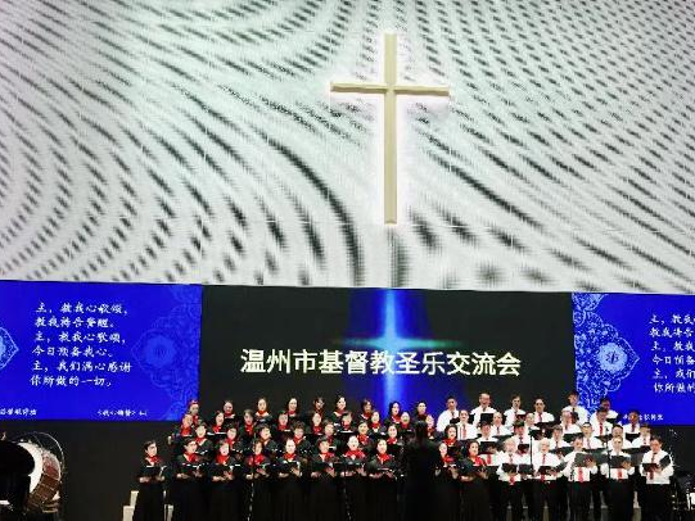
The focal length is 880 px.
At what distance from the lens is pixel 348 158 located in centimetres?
1223

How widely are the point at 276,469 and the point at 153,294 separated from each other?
310cm

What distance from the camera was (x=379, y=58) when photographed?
41.3 ft

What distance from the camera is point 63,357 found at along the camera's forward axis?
11425 millimetres

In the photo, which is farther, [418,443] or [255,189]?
[255,189]

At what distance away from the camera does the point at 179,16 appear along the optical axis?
1243 centimetres

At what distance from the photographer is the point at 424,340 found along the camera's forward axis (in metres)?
12.0

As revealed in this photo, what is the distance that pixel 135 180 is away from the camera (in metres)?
11.9

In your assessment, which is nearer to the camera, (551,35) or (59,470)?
(59,470)

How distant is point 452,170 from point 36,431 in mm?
6511

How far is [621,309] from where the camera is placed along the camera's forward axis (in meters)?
12.4

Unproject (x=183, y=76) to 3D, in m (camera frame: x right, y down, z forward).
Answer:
(-2.27, -2.55, 12.24)

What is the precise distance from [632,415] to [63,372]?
7.26m

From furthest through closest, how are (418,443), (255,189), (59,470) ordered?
1. (255,189)
2. (59,470)
3. (418,443)

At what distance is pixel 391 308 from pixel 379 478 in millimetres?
2671

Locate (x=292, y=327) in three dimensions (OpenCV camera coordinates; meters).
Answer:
(-0.74, 0.91, 11.91)

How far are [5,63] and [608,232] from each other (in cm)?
865

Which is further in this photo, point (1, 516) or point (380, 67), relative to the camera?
point (380, 67)

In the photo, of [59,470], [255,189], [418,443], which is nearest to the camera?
[418,443]

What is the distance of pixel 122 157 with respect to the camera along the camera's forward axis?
39.2ft

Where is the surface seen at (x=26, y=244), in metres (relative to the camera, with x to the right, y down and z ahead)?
(-4.20, -0.21, 11.60)

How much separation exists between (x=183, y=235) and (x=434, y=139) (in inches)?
147

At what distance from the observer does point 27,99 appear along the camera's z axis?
1191 centimetres
